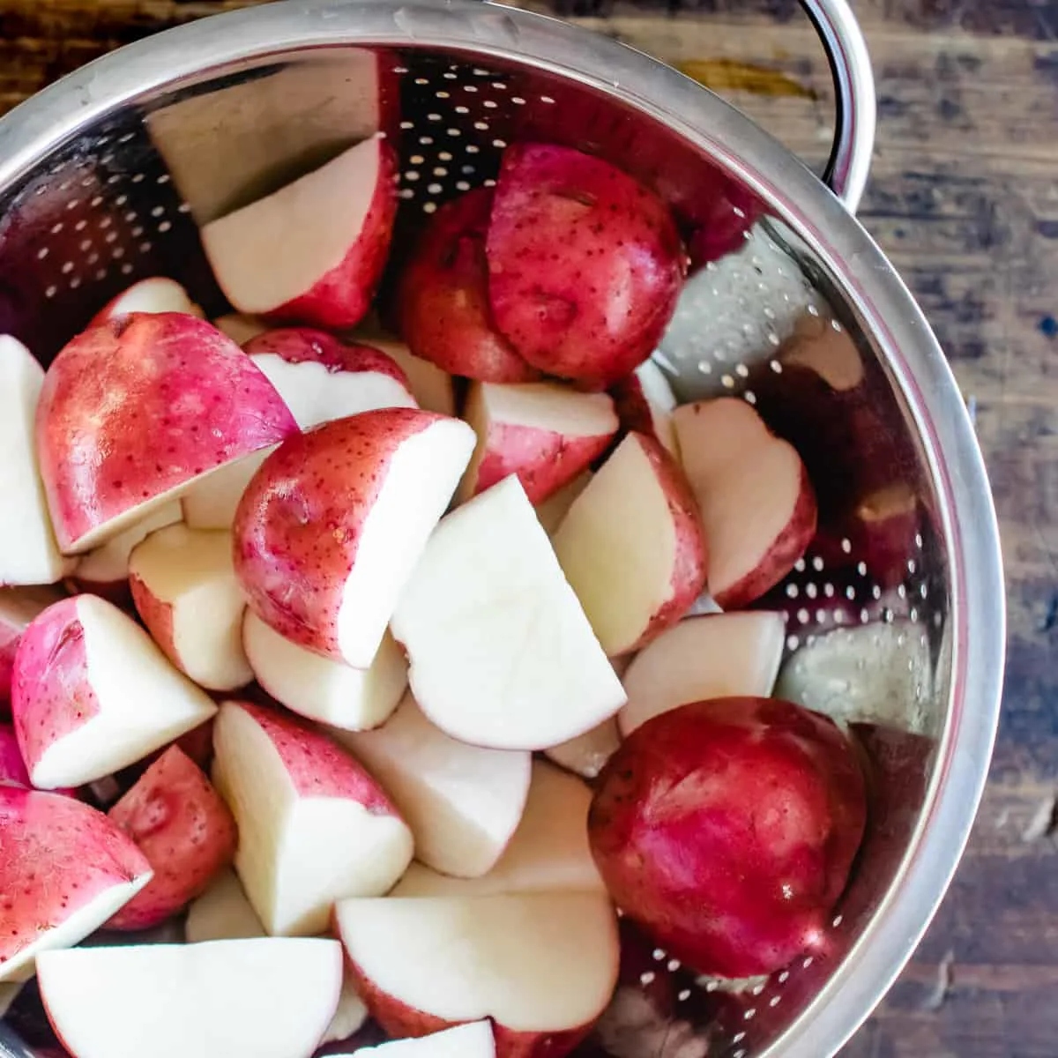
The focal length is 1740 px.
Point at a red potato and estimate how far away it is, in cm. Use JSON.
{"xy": [502, 631], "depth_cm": 38.2}
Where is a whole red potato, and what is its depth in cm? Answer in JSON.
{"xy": [730, 830], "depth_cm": 36.7}
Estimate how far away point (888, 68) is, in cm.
44.8
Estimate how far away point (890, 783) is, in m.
0.38
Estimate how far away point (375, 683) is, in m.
0.39
